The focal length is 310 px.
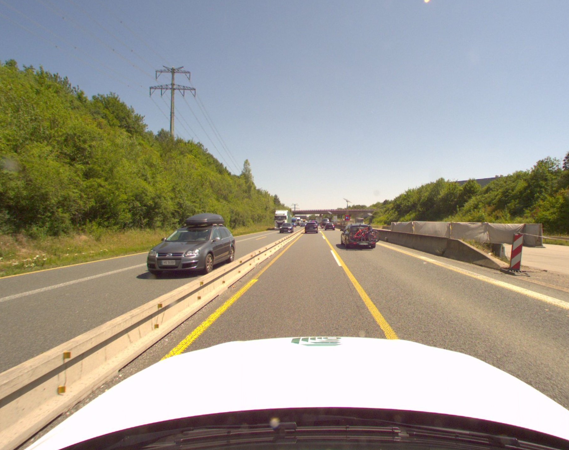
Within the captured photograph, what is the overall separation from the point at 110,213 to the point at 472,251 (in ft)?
67.1

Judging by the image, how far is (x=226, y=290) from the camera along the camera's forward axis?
709cm

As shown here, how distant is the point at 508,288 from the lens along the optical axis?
6506mm

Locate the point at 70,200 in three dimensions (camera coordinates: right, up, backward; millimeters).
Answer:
(-10587, 1205, -16459)

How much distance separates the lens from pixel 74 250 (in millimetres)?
15605

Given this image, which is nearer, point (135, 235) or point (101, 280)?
point (101, 280)

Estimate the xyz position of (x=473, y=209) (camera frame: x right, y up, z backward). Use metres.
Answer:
(38.38, 3.15, -58.47)

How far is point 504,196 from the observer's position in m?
47.6

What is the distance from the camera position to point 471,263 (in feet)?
34.3

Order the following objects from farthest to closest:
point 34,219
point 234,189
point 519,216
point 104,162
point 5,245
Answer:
1. point 234,189
2. point 519,216
3. point 104,162
4. point 34,219
5. point 5,245

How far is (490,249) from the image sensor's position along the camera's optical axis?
1276 centimetres

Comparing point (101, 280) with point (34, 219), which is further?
point (34, 219)

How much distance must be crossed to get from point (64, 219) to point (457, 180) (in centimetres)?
7505

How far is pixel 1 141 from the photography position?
14418 millimetres

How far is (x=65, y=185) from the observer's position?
1531 cm

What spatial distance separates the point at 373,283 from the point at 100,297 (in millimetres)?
6043

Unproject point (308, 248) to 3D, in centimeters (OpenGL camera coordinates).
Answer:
(151, -135, -1766)

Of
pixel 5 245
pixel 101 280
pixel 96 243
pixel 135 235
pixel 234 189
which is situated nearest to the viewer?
pixel 101 280

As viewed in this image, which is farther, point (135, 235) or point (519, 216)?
point (519, 216)

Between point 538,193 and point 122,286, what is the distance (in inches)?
2152

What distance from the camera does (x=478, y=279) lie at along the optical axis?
7.57 meters

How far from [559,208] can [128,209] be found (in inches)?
1795

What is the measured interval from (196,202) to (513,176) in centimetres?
5751
